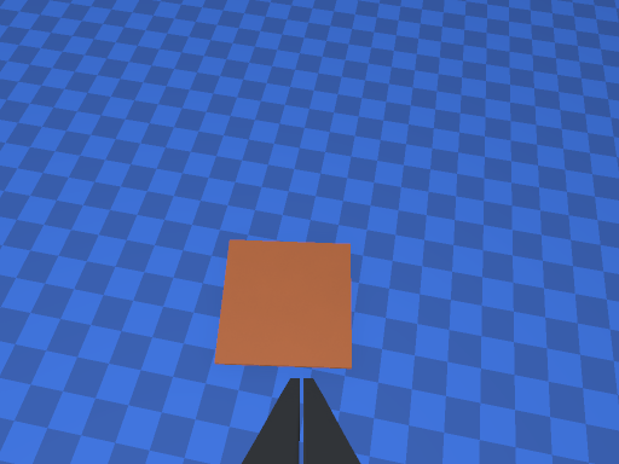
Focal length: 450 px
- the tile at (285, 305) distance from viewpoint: 0.227 m
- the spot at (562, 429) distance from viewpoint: 0.205 m
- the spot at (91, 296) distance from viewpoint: 0.230 m
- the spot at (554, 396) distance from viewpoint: 0.211 m
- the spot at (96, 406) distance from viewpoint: 0.206 m
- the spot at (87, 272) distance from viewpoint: 0.236 m
